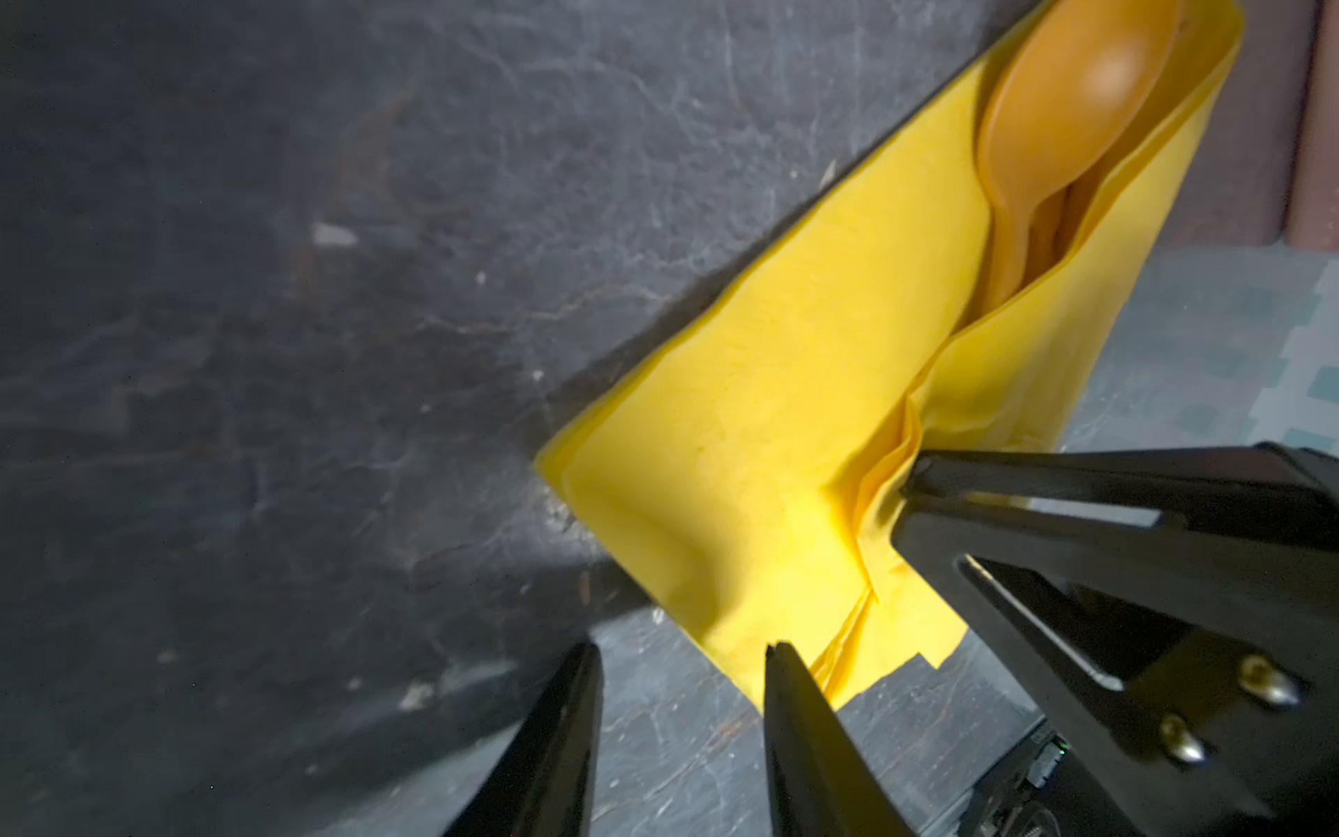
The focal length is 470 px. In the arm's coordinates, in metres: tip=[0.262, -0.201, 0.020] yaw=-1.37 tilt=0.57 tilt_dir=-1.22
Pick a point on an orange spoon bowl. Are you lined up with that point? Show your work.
Orange spoon bowl: pixel (1072, 93)
Going straight down, the gripper lands at: (647, 633)
Offset right in the image ~ 0.104 m
Offset up in the image ~ 0.103 m
Image right, in the arm's axes = (cos(yaw), sin(yaw)) = (cos(-1.37), sin(-1.37)) = (0.199, -0.980)
Image up, in the arm's axes = (-sin(yaw), cos(yaw)) = (0.980, 0.199)
Move = offset right * image right + offset up * image up = 0.104 * (0.199, -0.980) + 0.103 * (0.980, 0.199) = (0.122, -0.081) m
Target = tip + move = (0.262, -0.201) + (0.122, -0.081) = (0.384, -0.282) m
Length of the move = sqrt(0.122**2 + (-0.081)**2) = 0.146 m
Lined up (within 0.02 m)? 0.146 >= 0.02, so no
